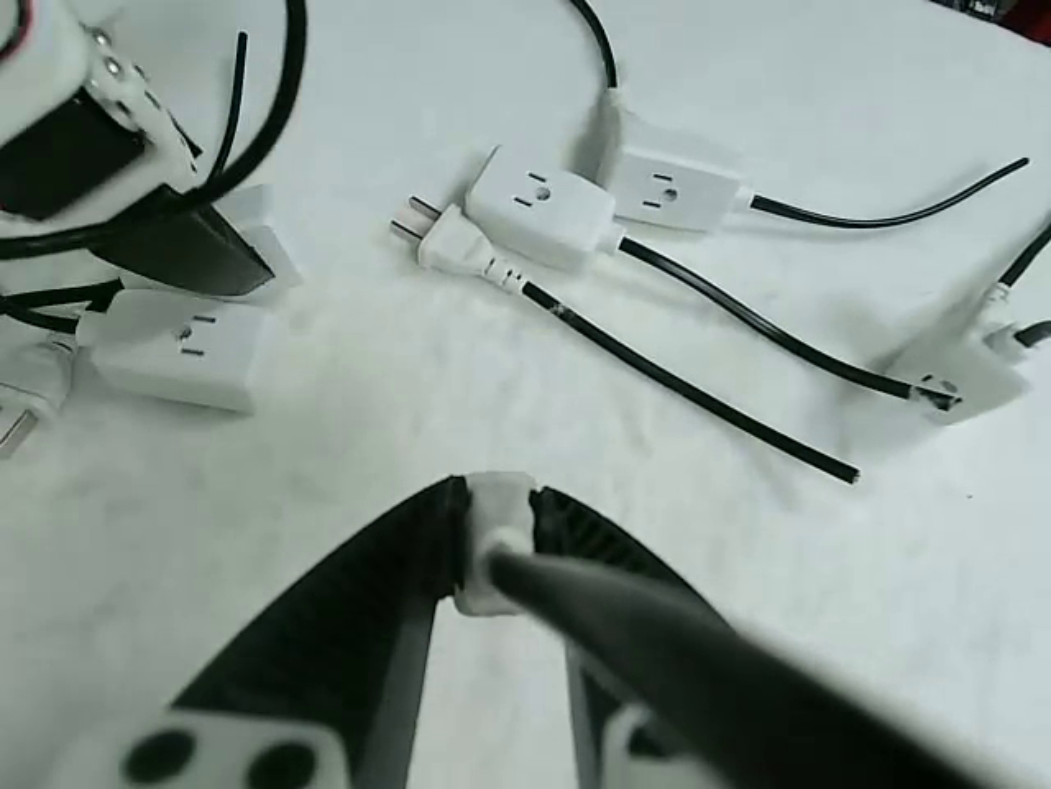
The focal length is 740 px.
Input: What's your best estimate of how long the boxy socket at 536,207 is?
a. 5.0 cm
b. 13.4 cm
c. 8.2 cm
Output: a
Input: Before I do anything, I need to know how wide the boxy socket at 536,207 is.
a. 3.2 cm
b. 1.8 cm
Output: a
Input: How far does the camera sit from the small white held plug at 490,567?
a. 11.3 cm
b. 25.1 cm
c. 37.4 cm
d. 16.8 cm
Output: a
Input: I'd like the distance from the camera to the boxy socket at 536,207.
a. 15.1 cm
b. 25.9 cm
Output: b
